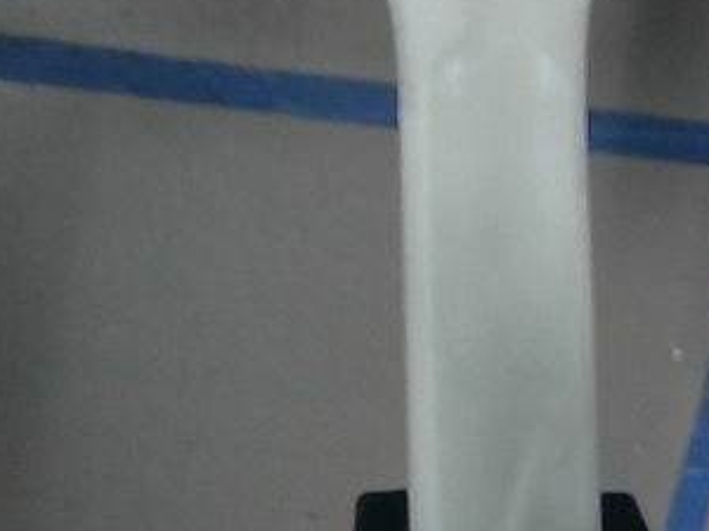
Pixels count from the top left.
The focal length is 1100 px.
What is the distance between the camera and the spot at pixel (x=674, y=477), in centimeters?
27.2 cm.

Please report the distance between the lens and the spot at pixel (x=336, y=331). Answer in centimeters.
25.7 cm.

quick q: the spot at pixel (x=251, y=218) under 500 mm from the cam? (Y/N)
Y.

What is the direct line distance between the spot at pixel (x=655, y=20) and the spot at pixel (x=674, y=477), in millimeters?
115 mm.

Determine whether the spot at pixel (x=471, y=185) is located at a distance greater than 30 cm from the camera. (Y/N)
N.

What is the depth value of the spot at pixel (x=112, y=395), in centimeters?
26.6 cm.

